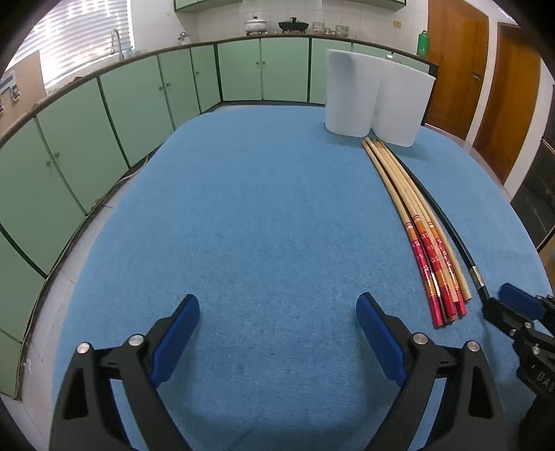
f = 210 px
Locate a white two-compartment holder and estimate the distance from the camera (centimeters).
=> (375, 100), 21.7 cm
